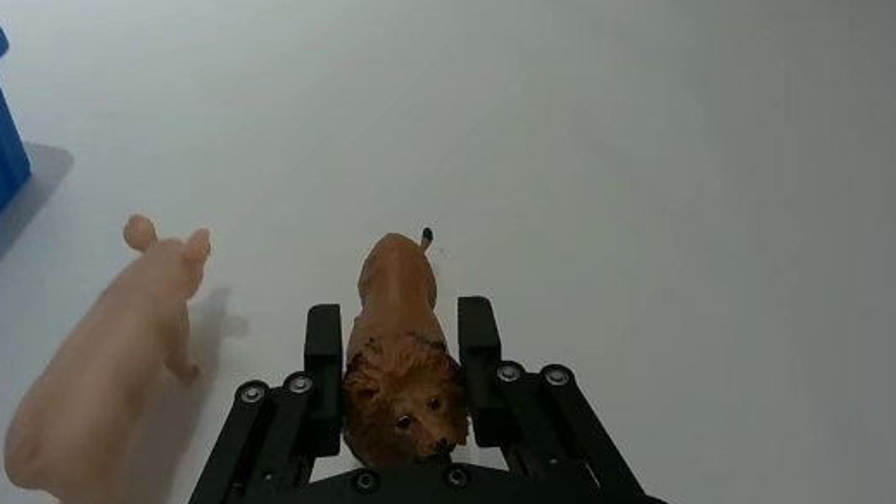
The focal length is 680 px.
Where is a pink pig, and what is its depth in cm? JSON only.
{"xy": [109, 385], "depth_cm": 17.5}
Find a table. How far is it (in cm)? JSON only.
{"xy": [662, 116], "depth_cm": 34.8}
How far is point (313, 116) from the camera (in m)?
0.35
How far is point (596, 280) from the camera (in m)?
0.26
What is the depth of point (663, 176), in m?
0.31
